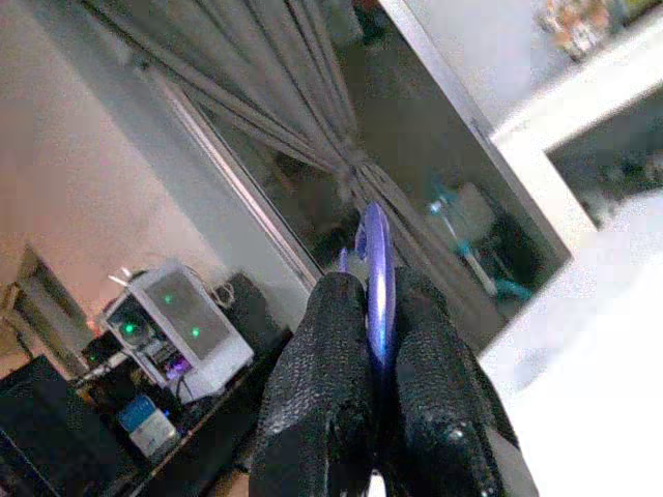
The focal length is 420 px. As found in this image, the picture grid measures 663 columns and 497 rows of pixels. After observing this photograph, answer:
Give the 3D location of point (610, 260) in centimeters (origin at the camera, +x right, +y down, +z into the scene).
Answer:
(34.4, 2.0, 51.0)

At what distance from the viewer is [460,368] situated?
0.212 ft

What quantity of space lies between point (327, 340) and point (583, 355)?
0.403 m

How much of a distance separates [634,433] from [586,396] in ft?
0.173

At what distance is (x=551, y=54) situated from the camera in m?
1.000

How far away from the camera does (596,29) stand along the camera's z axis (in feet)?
2.878

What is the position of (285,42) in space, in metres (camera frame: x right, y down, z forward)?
(-0.129, -0.580, 1.200)

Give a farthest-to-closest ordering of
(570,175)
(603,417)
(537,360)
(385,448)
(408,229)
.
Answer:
(408,229) > (570,175) > (537,360) > (603,417) > (385,448)

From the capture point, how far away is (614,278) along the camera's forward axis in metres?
0.472

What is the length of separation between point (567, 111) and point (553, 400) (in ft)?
1.860

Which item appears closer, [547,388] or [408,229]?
[547,388]

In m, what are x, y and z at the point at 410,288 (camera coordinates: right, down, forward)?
(0.016, 0.009, 0.083)

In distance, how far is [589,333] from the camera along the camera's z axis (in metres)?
0.398

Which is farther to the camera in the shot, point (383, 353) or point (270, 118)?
point (270, 118)

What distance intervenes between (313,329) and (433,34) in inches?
49.18

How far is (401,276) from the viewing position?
0.088 meters

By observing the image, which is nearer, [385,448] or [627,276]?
[385,448]

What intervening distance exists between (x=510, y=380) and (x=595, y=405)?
106 mm

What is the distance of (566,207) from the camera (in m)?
0.803

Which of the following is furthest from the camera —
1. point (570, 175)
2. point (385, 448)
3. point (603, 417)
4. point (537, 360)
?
point (570, 175)

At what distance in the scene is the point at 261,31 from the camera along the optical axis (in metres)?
1.233

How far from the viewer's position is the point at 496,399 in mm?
65

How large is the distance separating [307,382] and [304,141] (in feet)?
4.261
